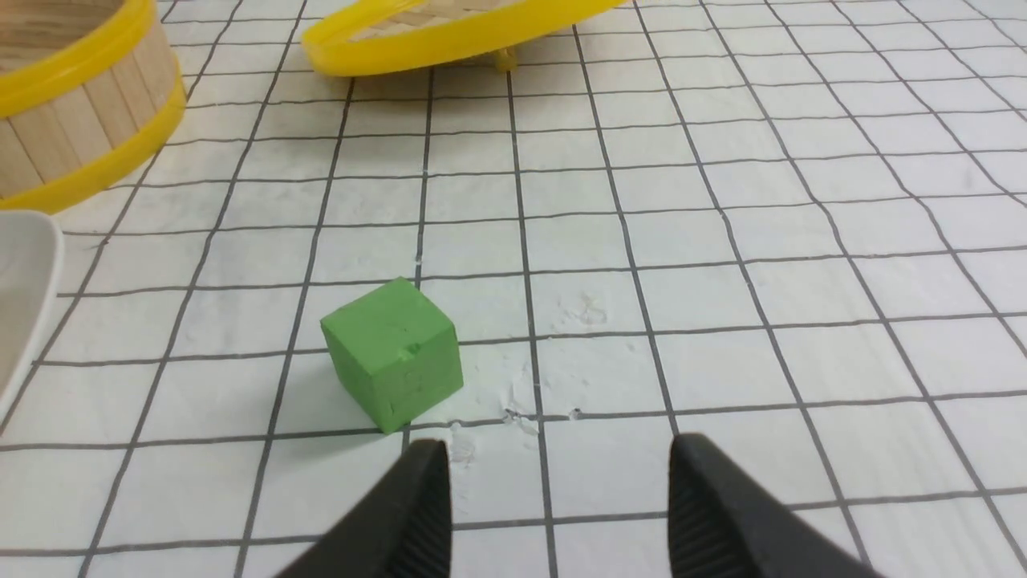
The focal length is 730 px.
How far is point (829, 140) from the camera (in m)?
0.387
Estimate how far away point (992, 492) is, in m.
0.236
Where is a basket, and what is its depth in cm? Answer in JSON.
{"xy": [79, 121], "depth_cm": 34.6}
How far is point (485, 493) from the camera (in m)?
0.240
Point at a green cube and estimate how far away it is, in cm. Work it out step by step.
Location: (392, 353)
Endpoints: (360, 297), (432, 406)
Size in pixels = sqrt((432 - 360)^2 + (406 - 297)^2) = 131 px
Actual size: about 4.6 cm
Distance from the camera = focal length * actual size / size in pixels = 730 * 4.6 / 131 = 25.6 cm
